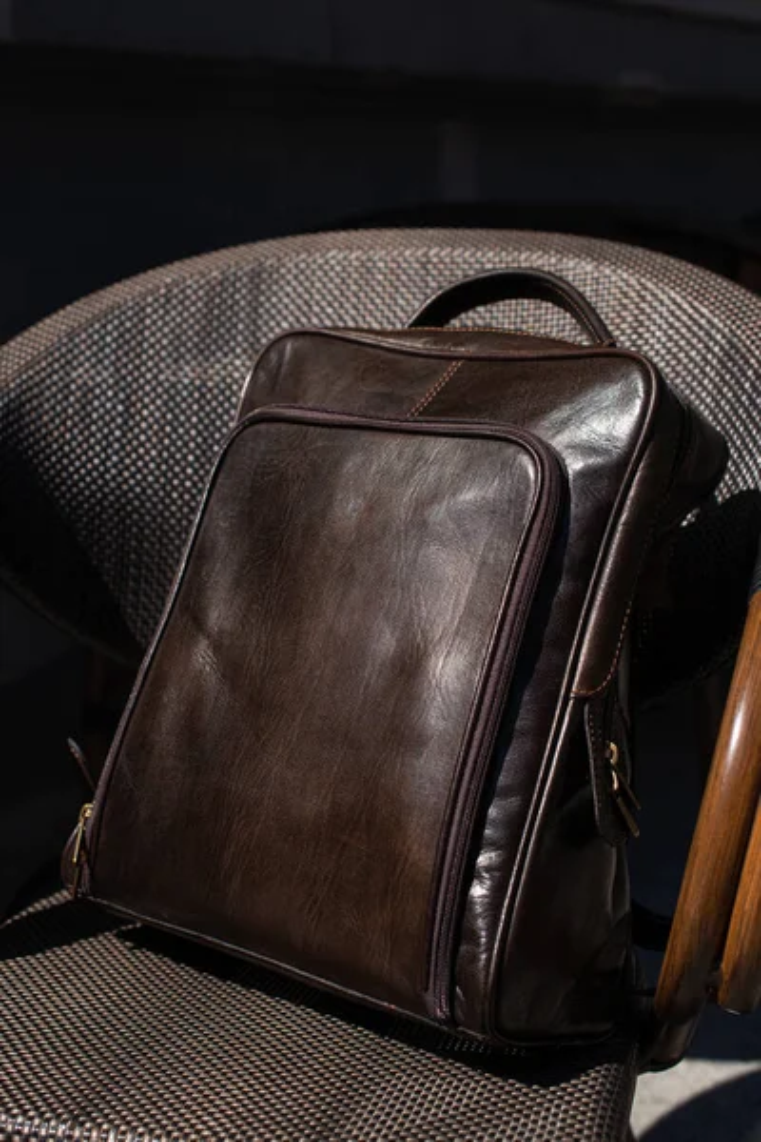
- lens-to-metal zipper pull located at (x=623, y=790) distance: 124 centimetres
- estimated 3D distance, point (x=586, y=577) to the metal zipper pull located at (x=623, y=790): 12 centimetres
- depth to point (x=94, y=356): 160 centimetres
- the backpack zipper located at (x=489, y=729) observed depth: 123 centimetres
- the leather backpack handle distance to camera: 145 centimetres
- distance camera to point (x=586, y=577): 125 centimetres
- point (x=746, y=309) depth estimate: 149 centimetres
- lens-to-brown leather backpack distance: 127 centimetres
